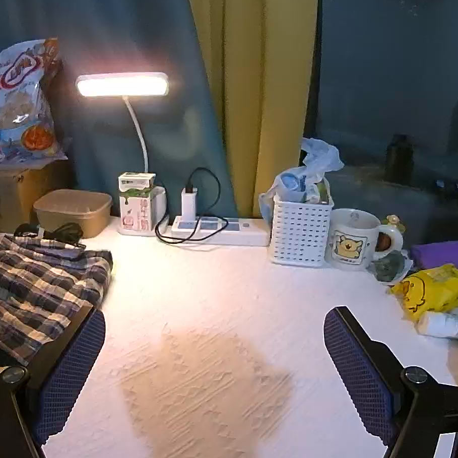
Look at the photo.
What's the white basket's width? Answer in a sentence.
To fit around the white basket, the fingers should spread 0.093 metres.
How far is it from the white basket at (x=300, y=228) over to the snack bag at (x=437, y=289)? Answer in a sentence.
The white basket at (x=300, y=228) and the snack bag at (x=437, y=289) sit about 0.241 metres from each other.
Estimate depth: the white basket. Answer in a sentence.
The white basket sits 0.490 metres from the camera.
